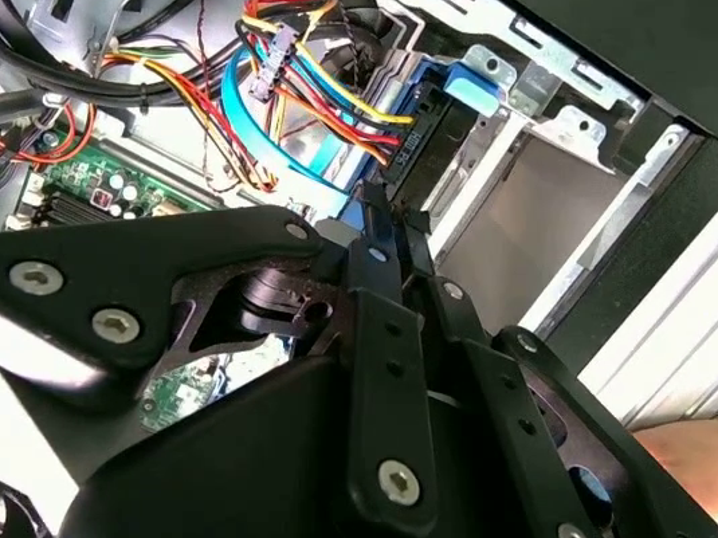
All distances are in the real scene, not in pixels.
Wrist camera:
distance between pixel (254, 34) and pixel (517, 252) ... 16 centimeters
range to pixel (677, 234) ... 17 centimeters
farther-by pixel (169, 63) vs pixel (91, 311) ... 23 centimeters
point-to-point distance pixel (169, 63)–pixel (66, 184) ... 10 centimeters
pixel (66, 184) camera range ... 32 centimeters
foreground pick, pixel (254, 34) vs pixel (517, 252) ... Pixel (254, 34)
pixel (91, 311) ↔ pixel (383, 40) distance ... 25 centimeters
depth of pixel (383, 40) ... 28 centimeters
